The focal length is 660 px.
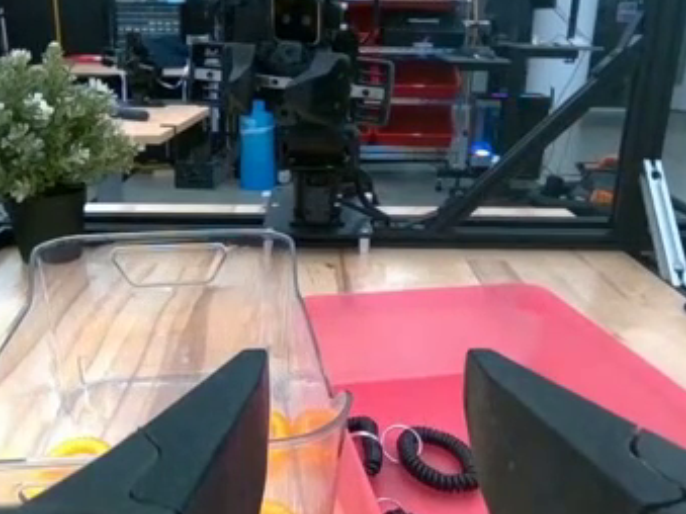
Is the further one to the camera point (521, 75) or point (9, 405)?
point (521, 75)

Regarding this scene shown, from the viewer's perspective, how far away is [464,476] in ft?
1.21

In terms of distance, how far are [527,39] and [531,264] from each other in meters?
3.39

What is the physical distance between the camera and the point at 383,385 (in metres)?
0.48

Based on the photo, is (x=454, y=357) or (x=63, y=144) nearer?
(x=454, y=357)

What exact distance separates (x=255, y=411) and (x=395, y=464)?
1.060 ft

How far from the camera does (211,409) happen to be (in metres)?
0.08

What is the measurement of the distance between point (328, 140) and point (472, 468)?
42.9cm

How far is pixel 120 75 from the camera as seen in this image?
3.46 meters

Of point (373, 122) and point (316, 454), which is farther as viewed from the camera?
point (373, 122)

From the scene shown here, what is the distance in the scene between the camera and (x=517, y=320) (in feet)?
1.61

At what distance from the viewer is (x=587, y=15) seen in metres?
3.85

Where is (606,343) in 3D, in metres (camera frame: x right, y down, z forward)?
(0.165, 0.054, 0.418)

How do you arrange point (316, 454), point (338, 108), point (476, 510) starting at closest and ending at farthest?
point (316, 454), point (476, 510), point (338, 108)

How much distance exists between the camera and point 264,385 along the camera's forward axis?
0.09 metres

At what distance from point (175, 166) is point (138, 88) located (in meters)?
1.16

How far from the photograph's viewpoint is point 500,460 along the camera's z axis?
0.300ft

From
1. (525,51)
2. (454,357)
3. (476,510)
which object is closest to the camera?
(476,510)

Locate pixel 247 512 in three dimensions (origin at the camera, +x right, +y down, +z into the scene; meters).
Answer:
(-0.013, 0.034, 0.086)

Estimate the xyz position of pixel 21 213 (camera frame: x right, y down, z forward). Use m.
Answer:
(-0.330, -0.044, 0.654)

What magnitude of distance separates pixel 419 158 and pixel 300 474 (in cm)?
339.8

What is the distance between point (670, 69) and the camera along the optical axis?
0.70m

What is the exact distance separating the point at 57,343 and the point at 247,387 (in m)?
0.48
